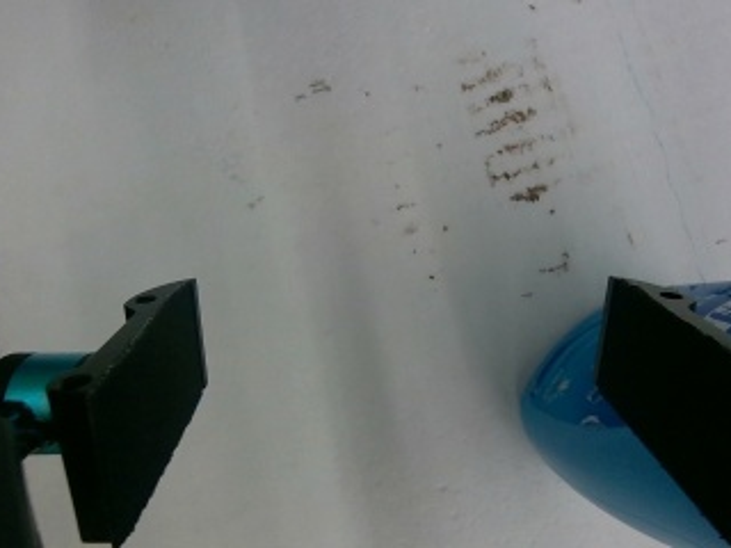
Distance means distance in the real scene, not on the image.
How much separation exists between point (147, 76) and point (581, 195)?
0.199 metres

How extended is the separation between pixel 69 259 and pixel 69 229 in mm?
13

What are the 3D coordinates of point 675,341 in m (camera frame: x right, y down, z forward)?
(0.050, 0.011, 0.081)

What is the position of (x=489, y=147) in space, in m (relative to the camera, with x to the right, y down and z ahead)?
(0.054, -0.055, 0.219)

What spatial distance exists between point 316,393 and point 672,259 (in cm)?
16.3

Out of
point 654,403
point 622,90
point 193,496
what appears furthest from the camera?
point 622,90

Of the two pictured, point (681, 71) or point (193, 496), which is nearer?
point (193, 496)

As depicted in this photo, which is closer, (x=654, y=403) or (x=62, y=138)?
(x=654, y=403)

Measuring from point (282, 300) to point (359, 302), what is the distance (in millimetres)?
33

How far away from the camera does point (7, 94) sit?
21.5 cm

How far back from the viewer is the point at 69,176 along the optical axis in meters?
0.212

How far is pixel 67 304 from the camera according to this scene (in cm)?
20.8

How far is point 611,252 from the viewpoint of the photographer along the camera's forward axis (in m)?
0.217

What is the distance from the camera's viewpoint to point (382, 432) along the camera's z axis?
207mm

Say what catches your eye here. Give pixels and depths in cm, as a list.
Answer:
- blue bottle (608,450): 14.1 cm

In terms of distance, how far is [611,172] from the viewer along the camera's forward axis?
22.0 cm

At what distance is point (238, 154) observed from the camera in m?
0.215

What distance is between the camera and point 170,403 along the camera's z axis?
0.284 feet
